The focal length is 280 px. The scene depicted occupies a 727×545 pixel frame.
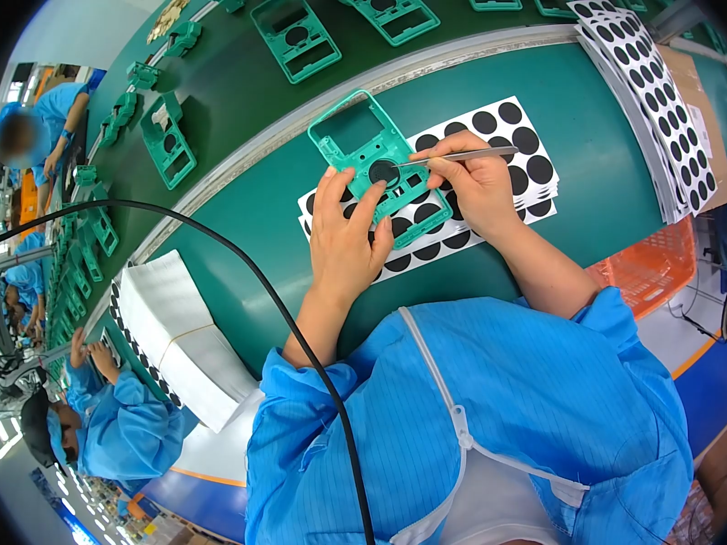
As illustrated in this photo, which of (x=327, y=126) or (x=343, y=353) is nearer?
(x=327, y=126)

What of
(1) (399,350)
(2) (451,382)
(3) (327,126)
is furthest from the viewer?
(3) (327,126)

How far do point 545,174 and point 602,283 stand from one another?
0.54 meters

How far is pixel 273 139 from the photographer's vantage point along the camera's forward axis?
34.1 centimetres

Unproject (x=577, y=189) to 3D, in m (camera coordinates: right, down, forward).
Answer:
(0.257, -0.104, 0.256)

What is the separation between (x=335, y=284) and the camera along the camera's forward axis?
30.8 cm

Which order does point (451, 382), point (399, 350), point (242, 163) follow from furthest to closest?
1. point (242, 163)
2. point (399, 350)
3. point (451, 382)

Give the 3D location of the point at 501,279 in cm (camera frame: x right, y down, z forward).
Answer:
(16.8, 0.7, 31.3)

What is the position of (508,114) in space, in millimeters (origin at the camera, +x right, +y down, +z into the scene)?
(167, -188, 259)

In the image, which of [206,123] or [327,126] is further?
[206,123]

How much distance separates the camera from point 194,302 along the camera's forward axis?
40.5 cm

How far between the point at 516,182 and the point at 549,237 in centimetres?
7.6

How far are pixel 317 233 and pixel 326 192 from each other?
47mm

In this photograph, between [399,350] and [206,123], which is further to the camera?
[206,123]

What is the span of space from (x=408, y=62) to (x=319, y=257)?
0.898 ft

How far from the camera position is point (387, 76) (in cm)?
29.1

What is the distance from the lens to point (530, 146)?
0.854 feet

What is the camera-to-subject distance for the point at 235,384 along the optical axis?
14.04 inches

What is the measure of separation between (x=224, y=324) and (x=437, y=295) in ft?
1.13

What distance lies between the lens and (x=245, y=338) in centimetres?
43.2

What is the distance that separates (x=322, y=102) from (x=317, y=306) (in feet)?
0.85

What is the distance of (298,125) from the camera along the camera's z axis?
0.33 meters

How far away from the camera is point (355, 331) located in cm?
37.0
